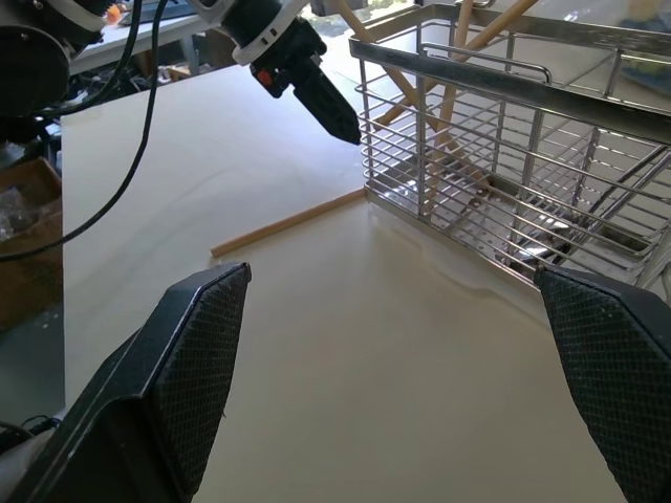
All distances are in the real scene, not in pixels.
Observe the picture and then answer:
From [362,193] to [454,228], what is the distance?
94 millimetres

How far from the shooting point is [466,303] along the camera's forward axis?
0.888 feet

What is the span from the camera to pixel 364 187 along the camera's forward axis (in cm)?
36.5

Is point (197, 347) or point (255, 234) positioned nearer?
point (197, 347)

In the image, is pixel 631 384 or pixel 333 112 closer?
pixel 631 384

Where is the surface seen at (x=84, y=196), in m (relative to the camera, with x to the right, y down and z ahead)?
(-0.266, -0.060, 0.445)

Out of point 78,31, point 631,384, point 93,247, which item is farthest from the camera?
point 93,247

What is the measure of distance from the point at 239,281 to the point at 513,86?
0.506 ft

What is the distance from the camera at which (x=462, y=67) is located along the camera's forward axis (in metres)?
0.194

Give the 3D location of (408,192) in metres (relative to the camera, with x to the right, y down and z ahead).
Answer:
(0.068, -0.052, 0.359)

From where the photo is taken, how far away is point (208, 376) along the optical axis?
73mm

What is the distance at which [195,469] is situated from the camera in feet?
0.222

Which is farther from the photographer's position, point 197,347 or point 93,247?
point 93,247

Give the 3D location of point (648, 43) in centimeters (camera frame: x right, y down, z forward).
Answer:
(16.0, -10.5, 20.4)

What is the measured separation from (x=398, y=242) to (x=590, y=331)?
0.249 metres

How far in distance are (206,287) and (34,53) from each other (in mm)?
301

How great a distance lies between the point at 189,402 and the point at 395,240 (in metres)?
0.276

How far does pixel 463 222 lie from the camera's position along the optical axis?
0.328 metres

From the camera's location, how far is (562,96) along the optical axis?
16.8 centimetres

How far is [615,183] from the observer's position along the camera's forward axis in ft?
0.598

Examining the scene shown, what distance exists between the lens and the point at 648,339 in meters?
0.064

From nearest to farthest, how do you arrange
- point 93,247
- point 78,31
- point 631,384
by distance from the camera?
point 631,384, point 78,31, point 93,247
